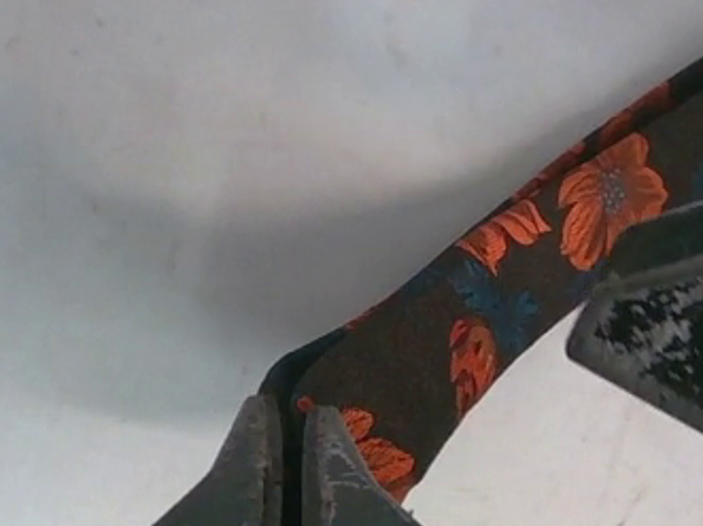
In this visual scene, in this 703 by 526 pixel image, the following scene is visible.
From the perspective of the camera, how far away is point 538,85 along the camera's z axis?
244 millimetres

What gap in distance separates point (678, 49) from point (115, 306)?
18.1 centimetres

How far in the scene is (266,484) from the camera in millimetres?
103

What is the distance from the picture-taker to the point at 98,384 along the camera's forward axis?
18.4 centimetres

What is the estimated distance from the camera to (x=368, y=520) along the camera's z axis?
3.64 inches

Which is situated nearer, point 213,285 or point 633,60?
point 213,285

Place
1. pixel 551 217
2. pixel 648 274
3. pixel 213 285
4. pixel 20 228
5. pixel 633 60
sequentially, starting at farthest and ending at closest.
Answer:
pixel 633 60 > pixel 551 217 > pixel 213 285 > pixel 20 228 > pixel 648 274

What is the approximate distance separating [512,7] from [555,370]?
9.6 cm

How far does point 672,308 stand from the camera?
131mm

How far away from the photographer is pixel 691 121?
10.03 inches

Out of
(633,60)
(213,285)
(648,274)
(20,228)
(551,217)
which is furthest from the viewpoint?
(633,60)

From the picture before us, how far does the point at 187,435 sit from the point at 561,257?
0.100 m

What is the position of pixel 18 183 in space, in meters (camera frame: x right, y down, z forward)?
(-0.065, -0.015, 0.175)

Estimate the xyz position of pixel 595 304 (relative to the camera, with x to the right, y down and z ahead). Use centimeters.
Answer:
(3.6, 0.6, 13.7)

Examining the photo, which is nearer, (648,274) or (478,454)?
(648,274)

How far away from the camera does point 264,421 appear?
0.130 metres

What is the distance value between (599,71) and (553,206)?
0.050 metres

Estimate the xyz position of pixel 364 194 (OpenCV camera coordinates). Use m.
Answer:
(0.003, -0.016, 0.216)

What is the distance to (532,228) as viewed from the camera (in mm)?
224

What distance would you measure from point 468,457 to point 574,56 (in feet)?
0.362

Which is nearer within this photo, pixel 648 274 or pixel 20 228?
pixel 648 274

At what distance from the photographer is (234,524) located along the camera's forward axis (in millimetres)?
91

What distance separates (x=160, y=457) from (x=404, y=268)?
0.243 ft
